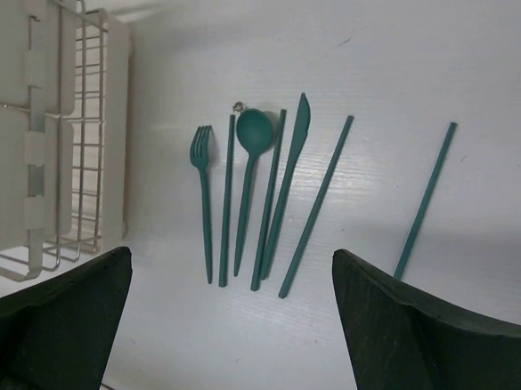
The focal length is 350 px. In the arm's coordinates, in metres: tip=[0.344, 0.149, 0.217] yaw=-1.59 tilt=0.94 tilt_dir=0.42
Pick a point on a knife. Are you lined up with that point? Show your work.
Knife: pixel (304, 111)
Going straight down, the gripper lands at: (348, 223)
Gap right in the picture ≈ -0.043 m
Gap up in the picture ≈ 0.105 m
Picture right, in the arm's axes = (cos(yaw), sin(yaw)) = (cos(-1.59), sin(-1.59)) = (-0.019, -1.000)
Picture up, in the arm's axes = (-sin(yaw), cos(yaw)) = (1.000, -0.019)
Move = gap right × picture right + gap up × picture up = -0.043 × (-0.019, -1.000) + 0.105 × (1.000, -0.019) = (0.106, 0.041) m
Goal = tip + move = (0.344, 0.149) + (0.106, 0.041) = (0.450, 0.190) m
Length of the move = √(0.106² + 0.041²) = 0.114 m
Lined up (within 0.02 m)? 0.114 ≥ 0.02, so no
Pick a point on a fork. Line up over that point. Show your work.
Fork: pixel (199, 147)
Going straight down, the gripper lands at: (348, 223)
Gap right in the picture ≈ -0.161 m
Gap up in the picture ≈ 0.077 m
Picture right, in the arm's axes = (cos(yaw), sin(yaw)) = (cos(-1.59), sin(-1.59)) = (-0.019, -1.000)
Picture up, in the arm's axes = (-sin(yaw), cos(yaw)) = (1.000, -0.019)
Move = gap right × picture right + gap up × picture up = -0.161 × (-0.019, -1.000) + 0.077 × (1.000, -0.019) = (0.080, 0.160) m
Goal = tip + move = (0.344, 0.149) + (0.080, 0.160) = (0.424, 0.309) m
Length of the move = √(0.080² + 0.160²) = 0.179 m
Lined up before moving (within 0.02 m)? 0.179 ≥ 0.02, so no
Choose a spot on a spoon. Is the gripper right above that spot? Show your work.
Spoon: pixel (255, 131)
Going straight down, the gripper lands at: (348, 223)
Gap right in the picture ≈ -0.090 m
Gap up in the picture ≈ 0.088 m
Picture right, in the arm's axes = (cos(yaw), sin(yaw)) = (cos(-1.59), sin(-1.59)) = (-0.019, -1.000)
Picture up, in the arm's axes = (-sin(yaw), cos(yaw)) = (1.000, -0.019)
Move = gap right × picture right + gap up × picture up = -0.090 × (-0.019, -1.000) + 0.088 × (1.000, -0.019) = (0.090, 0.088) m
Goal = tip + move = (0.344, 0.149) + (0.090, 0.088) = (0.434, 0.237) m
Length of the move = √(0.090² + 0.088²) = 0.126 m
Lined up (within 0.02 m)? 0.126 ≥ 0.02, so no
